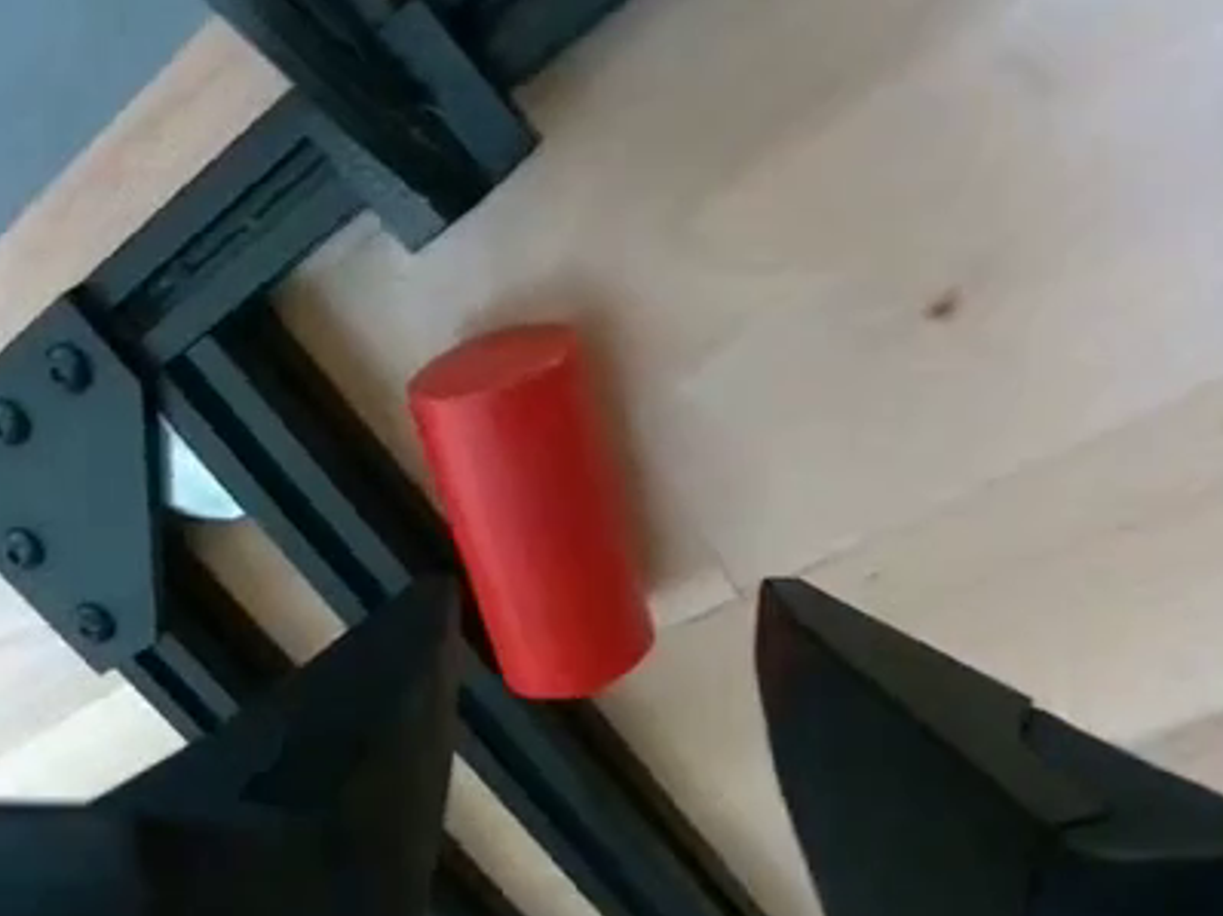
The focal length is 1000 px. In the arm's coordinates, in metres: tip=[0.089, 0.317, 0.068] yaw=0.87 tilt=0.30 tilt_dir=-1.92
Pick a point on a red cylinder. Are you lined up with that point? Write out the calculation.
Red cylinder: pixel (501, 399)
Where the gripper would land: (662, 382)
Error right in the image ~ -0.022 m
Error up in the image ~ 0.005 m
Image right, in the arm's axes = (cos(yaw), sin(yaw)) = (cos(0.87), sin(0.87)) = (0.645, 0.764)
Image up, in the arm's axes = (-sin(yaw), cos(yaw)) = (-0.764, 0.645)
Move = error right * image right + error up * image up = -0.022 * (0.645, 0.764) + 0.005 * (-0.764, 0.645) = (-0.018, -0.014) m
New position = tip + move = (0.089, 0.317) + (-0.018, -0.014) = (0.071, 0.303) m
Length of the move = sqrt((-0.018)**2 + (-0.014)**2) = 0.023 m
Lined up (within 0.02 m)? 0.023 >= 0.02, so no
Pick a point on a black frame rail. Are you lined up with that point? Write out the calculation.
Black frame rail: pixel (393, 136)
Where the gripper would land: (662, 382)
Error right in the image ~ -0.035 m
Error up in the image ~ 0.045 m
Image right, in the arm's axes = (cos(yaw), sin(yaw)) = (cos(0.87), sin(0.87)) = (0.645, 0.764)
Image up, in the arm's axes = (-sin(yaw), cos(yaw)) = (-0.764, 0.645)
Move = error right * image right + error up * image up = -0.035 * (0.645, 0.764) + 0.045 * (-0.764, 0.645) = (-0.057, 0.002) m
New position = tip + move = (0.089, 0.317) + (-0.057, 0.002) = (0.032, 0.319) m
Length of the move = sqrt((-0.057)**2 + 0.002**2) = 0.057 m
Lined up (within 0.02 m)? 0.057 >= 0.02, so no
